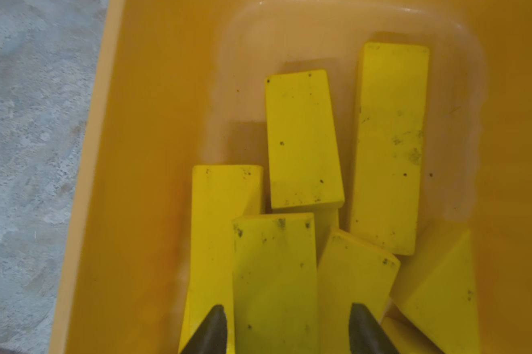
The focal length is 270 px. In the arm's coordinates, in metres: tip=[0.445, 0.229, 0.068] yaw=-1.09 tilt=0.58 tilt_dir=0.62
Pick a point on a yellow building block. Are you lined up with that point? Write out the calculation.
Yellow building block: pixel (392, 80)
Going straight down, the gripper lands at: (298, 276)
Gap right in the picture: about 0.044 m
Gap up in the picture: about 0.087 m
Picture right, in the arm's axes = (cos(yaw), sin(yaw)) = (cos(-1.09), sin(-1.09)) = (0.462, -0.887)
Picture up, in the arm's axes = (-sin(yaw), cos(yaw)) = (0.887, 0.462)
Move = gap right * picture right + gap up * picture up = 0.044 * (0.462, -0.887) + 0.087 * (0.887, 0.462) = (0.097, 0.001) m
Goal = tip + move = (0.445, 0.229) + (0.097, 0.001) = (0.542, 0.230) m
Distance to move = sqrt(0.097^2 + 0.001^2) = 0.097 m
Lined up (within 0.02 m)? 0.097 >= 0.02, so no
